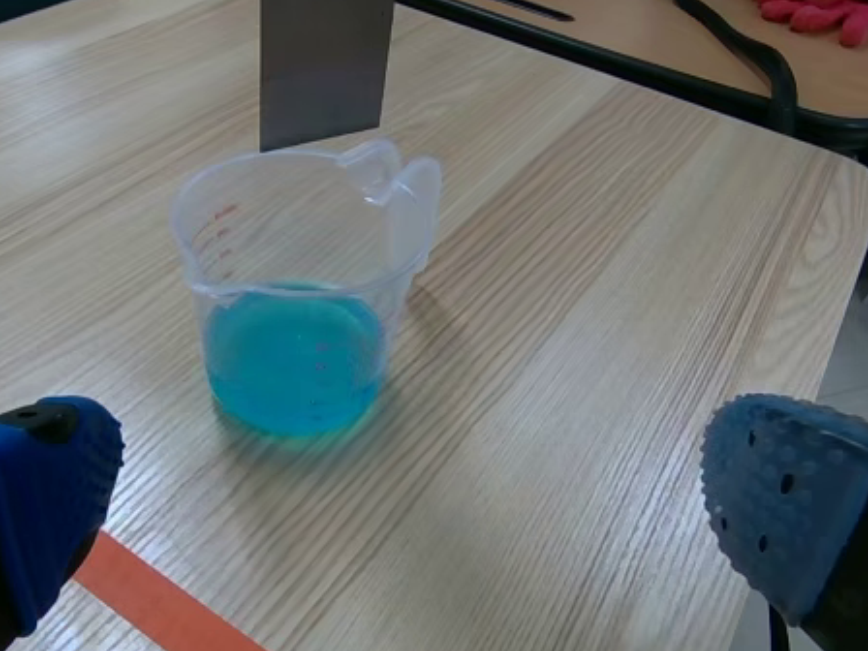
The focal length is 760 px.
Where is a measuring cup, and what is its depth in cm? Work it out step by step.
Position in the image: (305, 245)
Endpoints: (300, 151), (332, 428)
Size in pixels = √((332 - 300)² + (428 - 151)²) = 279 px
Actual size ≈ 11.1 cm
Depth = focal length × actual size / size in pixels = 760 × 11.1 / 279 = 30.2 cm
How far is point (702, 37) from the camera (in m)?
0.647
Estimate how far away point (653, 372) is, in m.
0.357
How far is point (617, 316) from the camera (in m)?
0.383
